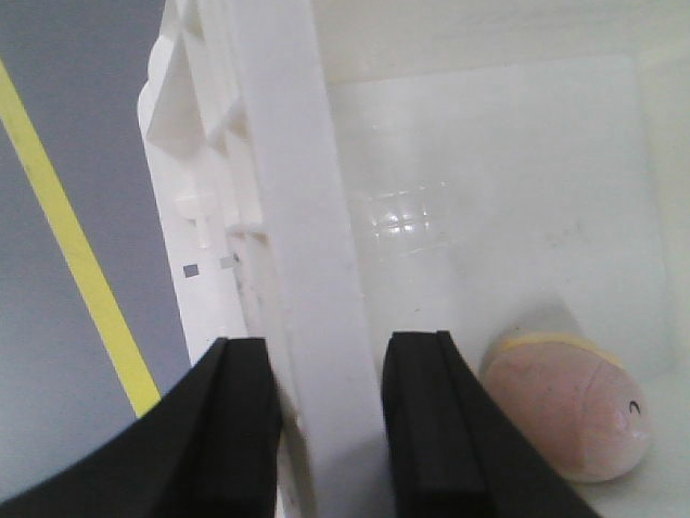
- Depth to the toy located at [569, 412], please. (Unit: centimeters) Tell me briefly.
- Looks like 28.5 centimetres.
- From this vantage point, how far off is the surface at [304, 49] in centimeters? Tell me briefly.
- Looks like 8.6 centimetres.
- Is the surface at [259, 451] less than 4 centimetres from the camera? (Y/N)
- N
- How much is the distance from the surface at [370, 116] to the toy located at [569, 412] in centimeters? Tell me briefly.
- Somewhere around 20.6 centimetres.
